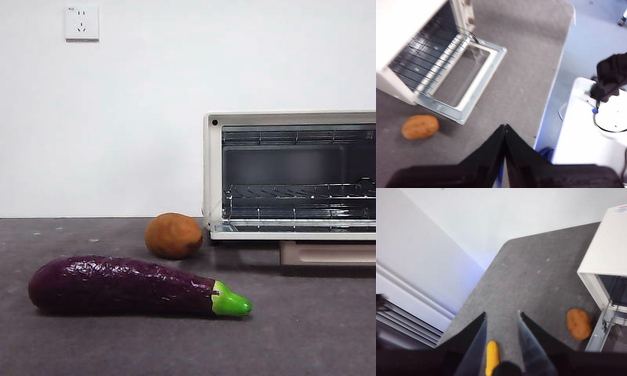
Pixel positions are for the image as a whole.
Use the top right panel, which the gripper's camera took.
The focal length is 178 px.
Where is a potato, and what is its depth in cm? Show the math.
Location: (420, 126)
Edge pixels: (419, 114), (421, 138)
Size in the image = sqrt((421 - 419)^2 + (138 - 114)^2) = 24 px
True size ≈ 6.6 cm
Depth = focal length * true size / size in the image = 178 * 6.6 / 24 = 48.9 cm
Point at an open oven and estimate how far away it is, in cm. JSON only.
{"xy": [399, 20], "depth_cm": 42.6}
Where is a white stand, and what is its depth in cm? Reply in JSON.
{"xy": [587, 129], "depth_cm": 52.5}
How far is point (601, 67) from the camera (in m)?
0.47
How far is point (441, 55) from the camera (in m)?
0.64
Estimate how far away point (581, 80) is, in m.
0.60
